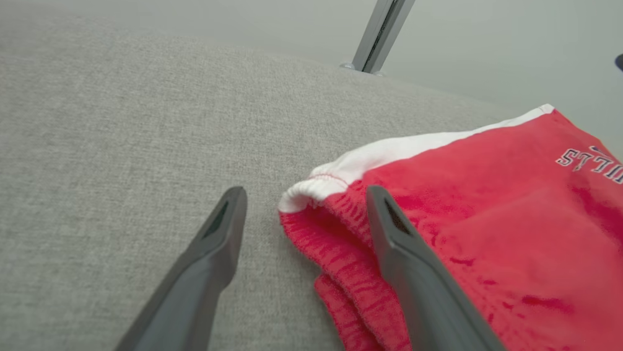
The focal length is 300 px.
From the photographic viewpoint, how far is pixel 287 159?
164mm

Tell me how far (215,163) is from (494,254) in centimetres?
13.4

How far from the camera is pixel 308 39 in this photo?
0.59 meters

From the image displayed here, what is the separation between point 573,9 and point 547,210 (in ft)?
2.24

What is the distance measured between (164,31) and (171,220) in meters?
0.20

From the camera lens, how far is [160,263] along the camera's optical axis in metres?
0.11

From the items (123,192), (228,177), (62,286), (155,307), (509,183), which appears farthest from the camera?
(509,183)

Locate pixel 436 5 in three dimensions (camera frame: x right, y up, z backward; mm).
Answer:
(236, 320, -561)

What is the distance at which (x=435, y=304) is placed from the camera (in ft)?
0.21

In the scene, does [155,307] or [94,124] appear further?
[94,124]

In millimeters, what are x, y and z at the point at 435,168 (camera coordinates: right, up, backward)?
(63, 4, -155)

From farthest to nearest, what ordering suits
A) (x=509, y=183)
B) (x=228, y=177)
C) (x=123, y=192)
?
(x=509, y=183)
(x=228, y=177)
(x=123, y=192)

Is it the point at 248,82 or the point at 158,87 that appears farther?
the point at 248,82

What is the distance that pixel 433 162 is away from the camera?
6.22 inches

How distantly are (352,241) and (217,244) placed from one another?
0.170ft

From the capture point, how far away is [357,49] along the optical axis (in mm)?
615

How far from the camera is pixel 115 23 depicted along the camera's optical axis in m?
0.24

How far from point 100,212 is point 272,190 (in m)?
0.07

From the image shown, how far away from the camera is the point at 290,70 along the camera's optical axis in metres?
0.26

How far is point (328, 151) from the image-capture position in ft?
0.59

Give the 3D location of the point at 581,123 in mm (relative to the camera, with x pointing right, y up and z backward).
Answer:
(738, 143, -800)

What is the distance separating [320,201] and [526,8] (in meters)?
0.71

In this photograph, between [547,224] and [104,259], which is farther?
[547,224]
